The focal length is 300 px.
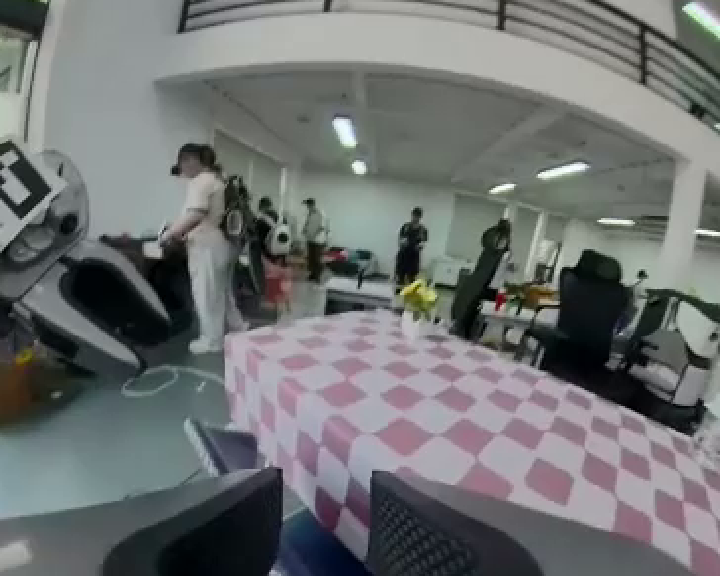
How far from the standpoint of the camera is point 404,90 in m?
3.02

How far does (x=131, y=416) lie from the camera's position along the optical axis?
1.22 metres

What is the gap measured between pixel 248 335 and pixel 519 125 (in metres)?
3.95

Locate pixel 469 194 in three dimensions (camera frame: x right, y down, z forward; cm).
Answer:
(244.4, -208.6, 652.3)

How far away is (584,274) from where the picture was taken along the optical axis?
6.051 feet

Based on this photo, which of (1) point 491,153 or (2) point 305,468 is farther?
(1) point 491,153

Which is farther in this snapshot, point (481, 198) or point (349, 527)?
point (481, 198)

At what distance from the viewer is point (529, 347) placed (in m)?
2.84

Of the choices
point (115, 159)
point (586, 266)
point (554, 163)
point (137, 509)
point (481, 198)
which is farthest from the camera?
point (481, 198)

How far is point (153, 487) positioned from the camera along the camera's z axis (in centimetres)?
85.9

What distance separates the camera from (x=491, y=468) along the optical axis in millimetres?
362

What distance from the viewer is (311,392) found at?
1.602 feet

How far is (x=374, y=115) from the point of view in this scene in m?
3.87

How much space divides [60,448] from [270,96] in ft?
13.70

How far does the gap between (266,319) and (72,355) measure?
3370mm

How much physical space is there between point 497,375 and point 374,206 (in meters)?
6.37

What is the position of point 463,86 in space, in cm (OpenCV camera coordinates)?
(105.8, -201.7, 271.3)

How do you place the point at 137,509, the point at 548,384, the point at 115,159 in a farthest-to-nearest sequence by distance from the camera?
1. the point at 115,159
2. the point at 548,384
3. the point at 137,509

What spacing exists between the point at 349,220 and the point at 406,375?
642.6cm

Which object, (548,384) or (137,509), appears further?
(548,384)

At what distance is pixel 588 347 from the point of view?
1.73m

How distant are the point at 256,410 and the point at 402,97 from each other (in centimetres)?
367.7

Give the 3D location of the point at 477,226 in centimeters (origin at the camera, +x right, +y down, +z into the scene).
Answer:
(265.0, -140.8, 663.7)
